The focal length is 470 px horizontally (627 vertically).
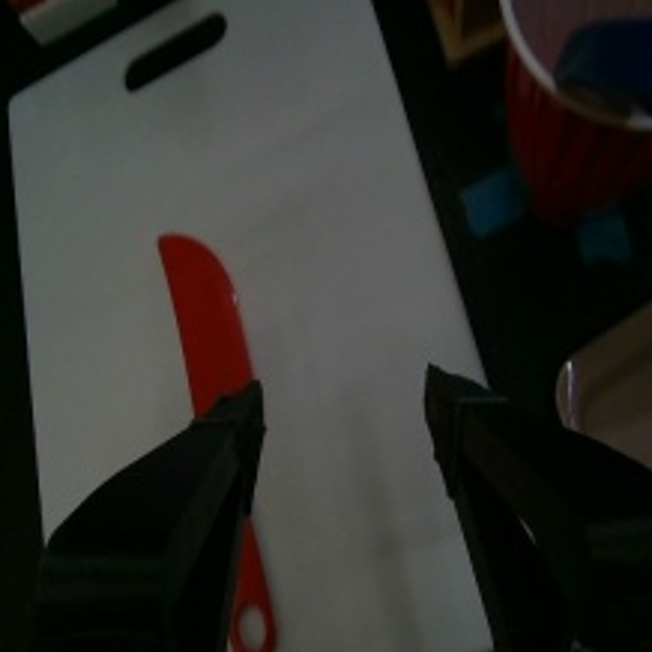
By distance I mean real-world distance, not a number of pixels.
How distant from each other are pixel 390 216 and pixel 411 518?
0.414ft

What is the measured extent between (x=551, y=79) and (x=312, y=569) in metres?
0.195

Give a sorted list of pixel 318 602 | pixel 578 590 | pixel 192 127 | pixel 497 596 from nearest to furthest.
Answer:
1. pixel 578 590
2. pixel 497 596
3. pixel 318 602
4. pixel 192 127

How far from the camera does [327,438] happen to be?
0.253 m

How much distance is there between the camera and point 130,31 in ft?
1.147

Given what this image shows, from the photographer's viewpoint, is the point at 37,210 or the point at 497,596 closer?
the point at 497,596

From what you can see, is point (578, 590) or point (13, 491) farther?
point (13, 491)

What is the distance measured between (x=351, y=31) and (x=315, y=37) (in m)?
0.024

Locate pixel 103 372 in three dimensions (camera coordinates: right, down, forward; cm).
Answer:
(-13.8, 2.2, 28.9)

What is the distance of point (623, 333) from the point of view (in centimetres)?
22.7

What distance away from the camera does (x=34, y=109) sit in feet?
1.158

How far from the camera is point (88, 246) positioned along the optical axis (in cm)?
31.3

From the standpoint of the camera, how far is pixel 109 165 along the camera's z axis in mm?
324

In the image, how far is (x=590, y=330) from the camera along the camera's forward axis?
237 mm

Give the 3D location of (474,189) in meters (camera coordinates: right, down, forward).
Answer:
(0.084, -0.058, 0.267)

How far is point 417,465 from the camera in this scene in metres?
0.240

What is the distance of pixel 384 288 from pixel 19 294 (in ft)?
0.815

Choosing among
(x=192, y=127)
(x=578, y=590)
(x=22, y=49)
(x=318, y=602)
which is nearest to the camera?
(x=578, y=590)

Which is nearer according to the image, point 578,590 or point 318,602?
point 578,590

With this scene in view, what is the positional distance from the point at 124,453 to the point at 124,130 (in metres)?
0.170

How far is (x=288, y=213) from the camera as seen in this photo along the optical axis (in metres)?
0.288

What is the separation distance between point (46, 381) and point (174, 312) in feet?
0.304

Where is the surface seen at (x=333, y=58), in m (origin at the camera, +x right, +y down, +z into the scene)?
(0.005, -0.130, 0.307)
